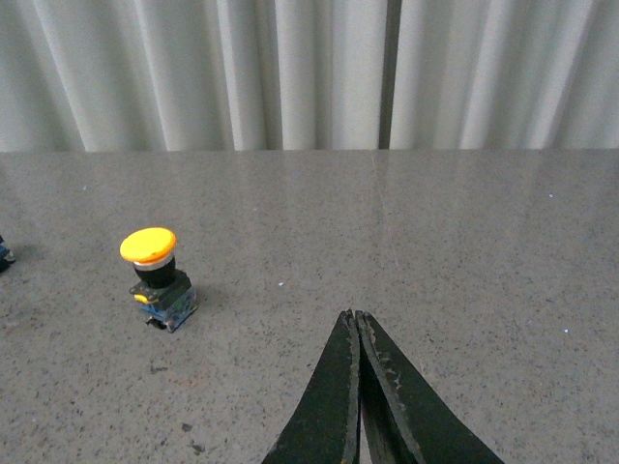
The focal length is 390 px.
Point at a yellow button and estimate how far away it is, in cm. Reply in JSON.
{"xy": [147, 246], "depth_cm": 28.0}
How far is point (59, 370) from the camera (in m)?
0.278
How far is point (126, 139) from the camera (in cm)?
68.2
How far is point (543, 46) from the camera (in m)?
0.577
